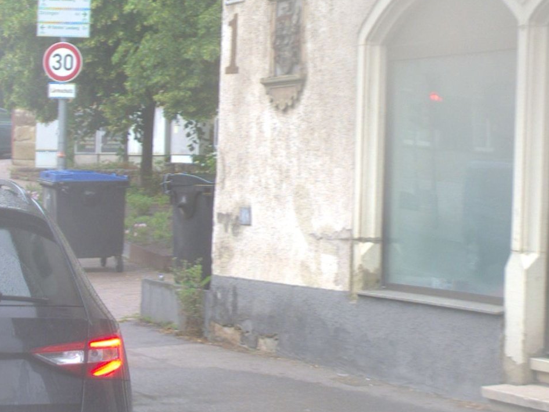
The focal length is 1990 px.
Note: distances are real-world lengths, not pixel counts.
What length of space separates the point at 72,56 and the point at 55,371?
926 inches

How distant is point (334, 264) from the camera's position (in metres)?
15.0

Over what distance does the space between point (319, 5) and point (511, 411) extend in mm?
4425

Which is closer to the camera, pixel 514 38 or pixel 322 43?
pixel 514 38

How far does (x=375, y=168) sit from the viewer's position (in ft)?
47.4

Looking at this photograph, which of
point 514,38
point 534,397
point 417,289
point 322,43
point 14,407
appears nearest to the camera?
point 14,407

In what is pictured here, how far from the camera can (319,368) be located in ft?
49.0

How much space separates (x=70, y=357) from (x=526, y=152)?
19.6 ft

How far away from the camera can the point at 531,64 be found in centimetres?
1222

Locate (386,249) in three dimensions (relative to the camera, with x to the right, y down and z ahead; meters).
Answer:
(0.81, 0.31, 14.38)

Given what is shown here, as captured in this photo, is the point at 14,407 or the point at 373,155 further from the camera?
the point at 373,155

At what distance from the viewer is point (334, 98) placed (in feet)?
49.4

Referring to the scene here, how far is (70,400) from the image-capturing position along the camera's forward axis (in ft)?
21.8

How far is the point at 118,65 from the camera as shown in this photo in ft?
113

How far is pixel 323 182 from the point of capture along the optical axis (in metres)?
15.2

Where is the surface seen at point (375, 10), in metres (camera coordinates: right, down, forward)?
(0.73, -1.41, 14.47)

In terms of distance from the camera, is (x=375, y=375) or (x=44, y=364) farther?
(x=375, y=375)

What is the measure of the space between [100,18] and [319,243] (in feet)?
49.9

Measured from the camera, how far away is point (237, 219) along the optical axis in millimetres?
16909

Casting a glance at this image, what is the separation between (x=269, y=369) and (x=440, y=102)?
92.1 inches

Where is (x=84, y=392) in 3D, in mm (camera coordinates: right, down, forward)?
(-639, 622, 6689)

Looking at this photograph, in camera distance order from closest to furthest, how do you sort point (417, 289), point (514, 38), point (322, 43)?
point (514, 38), point (417, 289), point (322, 43)

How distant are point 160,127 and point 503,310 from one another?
24389 millimetres
